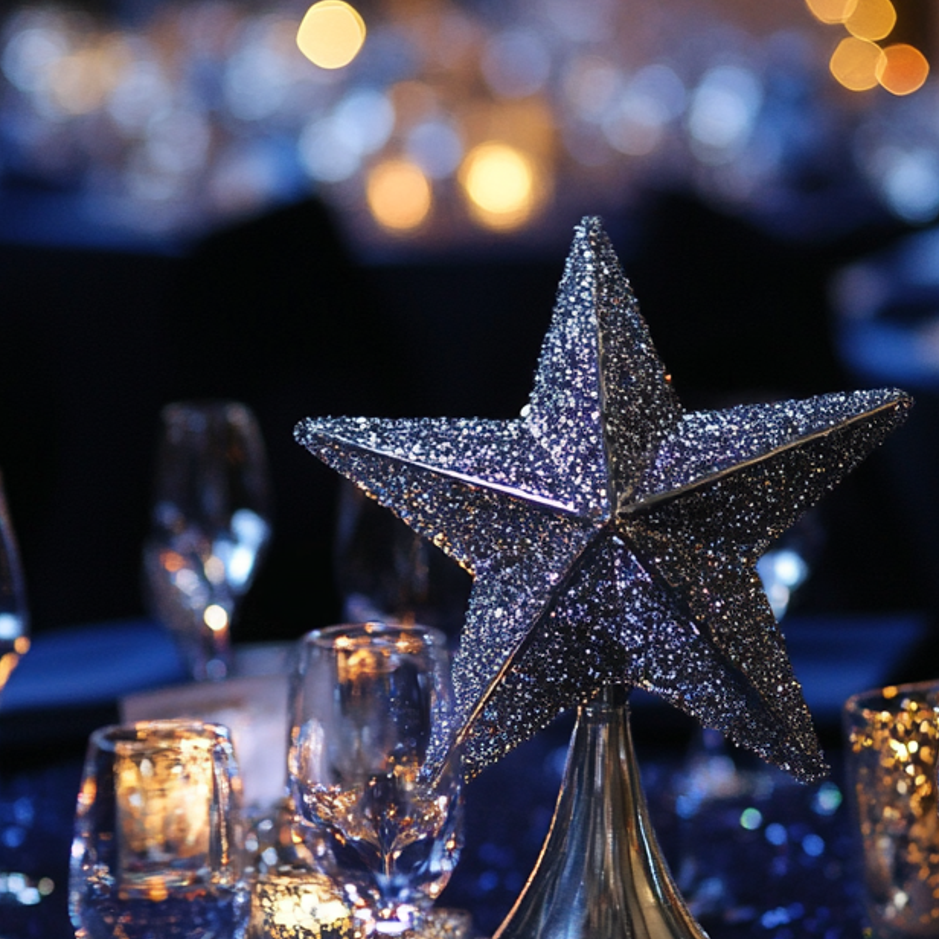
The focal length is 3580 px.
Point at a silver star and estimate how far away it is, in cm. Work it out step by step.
Pixel: (615, 525)
Edges: (308, 421), (805, 703)
Span in pixels = sqrt((805 - 308)^2 + (703 - 421)^2) = 571 px
Physical span: about 23.1 cm
Distance = focal length * physical span / span in pixels = 3580 * 23.1 / 571 = 144.8 cm
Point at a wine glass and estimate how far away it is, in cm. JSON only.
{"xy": [380, 848], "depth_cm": 133.7}
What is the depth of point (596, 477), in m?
1.432
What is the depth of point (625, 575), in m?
1.428
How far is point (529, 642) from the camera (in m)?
1.430
